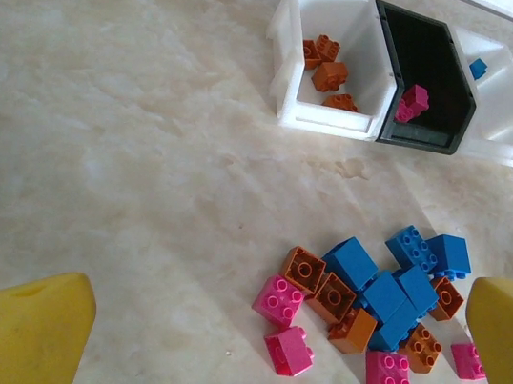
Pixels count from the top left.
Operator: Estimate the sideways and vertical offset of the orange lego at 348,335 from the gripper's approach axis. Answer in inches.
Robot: right by 2.3 inches, then down by 7.8 inches
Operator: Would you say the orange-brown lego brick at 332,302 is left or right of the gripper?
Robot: right
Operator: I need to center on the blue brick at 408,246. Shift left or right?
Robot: right
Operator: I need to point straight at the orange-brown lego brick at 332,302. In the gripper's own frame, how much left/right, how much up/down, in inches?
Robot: right by 1.9 inches, then down by 7.6 inches
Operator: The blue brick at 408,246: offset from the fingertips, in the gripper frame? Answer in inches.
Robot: right by 5.3 inches, then down by 7.2 inches, then forward by 9.6 inches
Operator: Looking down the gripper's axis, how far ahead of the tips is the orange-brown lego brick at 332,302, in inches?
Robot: about 7.0 inches
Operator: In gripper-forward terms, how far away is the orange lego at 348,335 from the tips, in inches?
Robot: about 5.8 inches
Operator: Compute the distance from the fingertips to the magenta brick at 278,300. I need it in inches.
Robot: about 9.2 inches
